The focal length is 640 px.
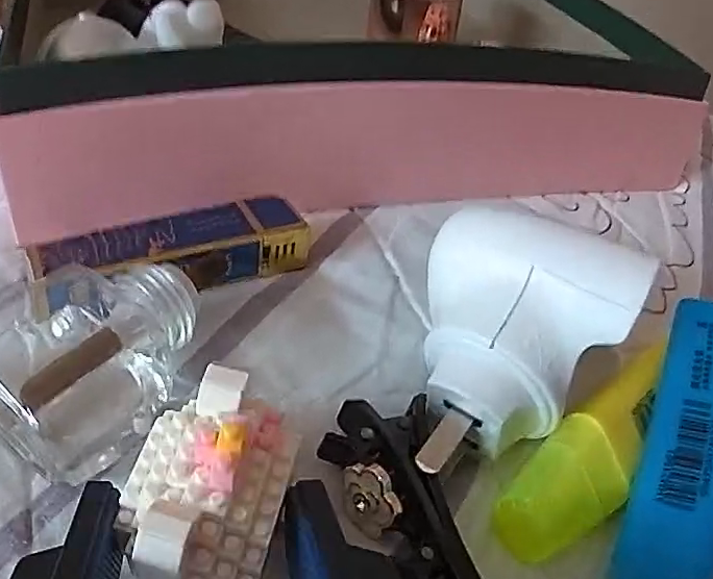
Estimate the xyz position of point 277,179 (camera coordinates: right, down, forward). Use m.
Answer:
(-0.024, -0.035, 0.199)

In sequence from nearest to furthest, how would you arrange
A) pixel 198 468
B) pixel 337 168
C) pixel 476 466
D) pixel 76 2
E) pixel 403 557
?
1. pixel 198 468
2. pixel 403 557
3. pixel 476 466
4. pixel 337 168
5. pixel 76 2

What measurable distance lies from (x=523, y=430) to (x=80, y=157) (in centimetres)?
13.8

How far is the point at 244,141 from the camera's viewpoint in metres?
0.186

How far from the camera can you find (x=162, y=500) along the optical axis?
9.6 centimetres

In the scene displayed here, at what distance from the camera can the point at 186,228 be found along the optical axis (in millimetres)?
175

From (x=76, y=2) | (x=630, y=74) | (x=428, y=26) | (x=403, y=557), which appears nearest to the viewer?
(x=403, y=557)

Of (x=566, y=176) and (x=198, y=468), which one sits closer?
(x=198, y=468)

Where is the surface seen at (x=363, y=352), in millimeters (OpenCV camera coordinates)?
(2, 16, 168)

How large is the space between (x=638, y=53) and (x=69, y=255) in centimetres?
27.0

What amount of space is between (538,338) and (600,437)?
0.029m

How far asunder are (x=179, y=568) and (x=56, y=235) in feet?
0.421

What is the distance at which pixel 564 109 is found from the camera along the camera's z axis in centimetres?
22.2

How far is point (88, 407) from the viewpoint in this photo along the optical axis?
0.133 m

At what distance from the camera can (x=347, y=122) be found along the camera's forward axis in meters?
0.195

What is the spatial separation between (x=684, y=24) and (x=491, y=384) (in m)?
2.118

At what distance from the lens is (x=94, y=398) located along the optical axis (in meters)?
0.135

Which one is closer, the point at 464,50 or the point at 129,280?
the point at 129,280

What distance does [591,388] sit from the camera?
15.3cm

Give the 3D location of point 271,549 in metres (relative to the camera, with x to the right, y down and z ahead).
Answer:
(-0.015, 0.052, 0.120)

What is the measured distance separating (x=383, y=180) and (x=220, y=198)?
0.181 ft

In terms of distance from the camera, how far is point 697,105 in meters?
0.247

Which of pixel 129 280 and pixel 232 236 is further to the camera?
pixel 232 236
